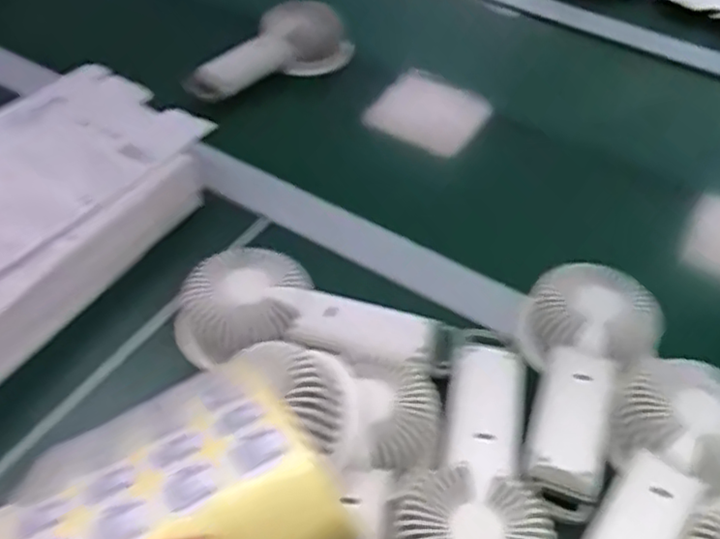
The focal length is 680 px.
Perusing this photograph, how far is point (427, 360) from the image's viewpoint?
0.437 metres

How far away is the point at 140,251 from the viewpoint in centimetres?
50.0

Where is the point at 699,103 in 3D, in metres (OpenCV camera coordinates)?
(0.695, -0.341, 1.383)

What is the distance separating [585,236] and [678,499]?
150.6cm

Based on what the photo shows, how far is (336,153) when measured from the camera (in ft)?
3.998

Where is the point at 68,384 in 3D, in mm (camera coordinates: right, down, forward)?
(-188, 74, 441)

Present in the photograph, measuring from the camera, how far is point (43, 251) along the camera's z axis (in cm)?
44.4

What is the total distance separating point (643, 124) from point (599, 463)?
123.6 centimetres

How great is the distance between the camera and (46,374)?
450 mm

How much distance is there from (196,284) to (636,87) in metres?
1.184

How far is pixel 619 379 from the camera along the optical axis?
1.389ft

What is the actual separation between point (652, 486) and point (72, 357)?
1.210 ft

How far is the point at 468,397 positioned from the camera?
0.416 m

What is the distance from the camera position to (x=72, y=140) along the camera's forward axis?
1.773 feet

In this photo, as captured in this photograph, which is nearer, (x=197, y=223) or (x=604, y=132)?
(x=197, y=223)

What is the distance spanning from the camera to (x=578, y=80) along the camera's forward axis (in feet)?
4.372

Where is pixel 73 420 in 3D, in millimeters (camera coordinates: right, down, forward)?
(-181, 95, 432)

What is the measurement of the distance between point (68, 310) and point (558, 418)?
0.326 meters

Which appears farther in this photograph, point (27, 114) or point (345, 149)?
point (345, 149)

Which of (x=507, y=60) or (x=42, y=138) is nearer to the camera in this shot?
(x=42, y=138)

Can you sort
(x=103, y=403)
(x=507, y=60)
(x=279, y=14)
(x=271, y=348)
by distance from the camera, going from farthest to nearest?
(x=507, y=60)
(x=279, y=14)
(x=103, y=403)
(x=271, y=348)

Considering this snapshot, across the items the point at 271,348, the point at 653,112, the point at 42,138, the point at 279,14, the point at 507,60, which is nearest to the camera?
the point at 271,348

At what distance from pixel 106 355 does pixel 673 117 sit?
1338 millimetres
